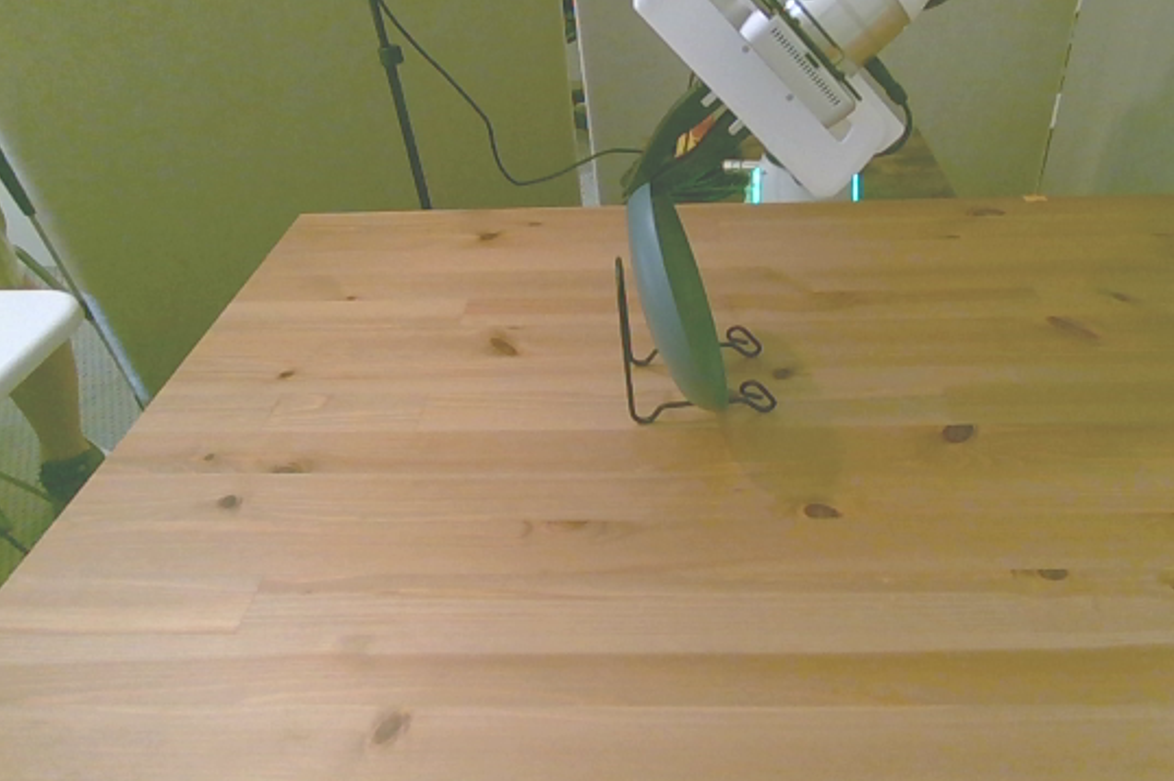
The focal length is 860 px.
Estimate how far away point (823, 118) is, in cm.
59.3
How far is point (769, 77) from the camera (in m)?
0.578
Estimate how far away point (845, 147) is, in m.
0.599
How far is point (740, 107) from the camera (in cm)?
58.6
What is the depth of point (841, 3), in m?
0.534
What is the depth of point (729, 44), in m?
0.568
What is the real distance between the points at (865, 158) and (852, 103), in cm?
4.1
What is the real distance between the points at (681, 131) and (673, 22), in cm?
7.6
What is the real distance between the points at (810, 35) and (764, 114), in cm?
6.1
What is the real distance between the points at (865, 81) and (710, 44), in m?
0.113
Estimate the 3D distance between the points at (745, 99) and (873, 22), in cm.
9.7
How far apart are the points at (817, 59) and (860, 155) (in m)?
0.079
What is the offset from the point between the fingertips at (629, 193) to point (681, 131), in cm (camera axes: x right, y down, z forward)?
3.8, -4.0, -2.9
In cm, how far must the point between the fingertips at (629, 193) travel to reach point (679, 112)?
7.2
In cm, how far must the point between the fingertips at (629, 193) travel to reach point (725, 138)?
8.2
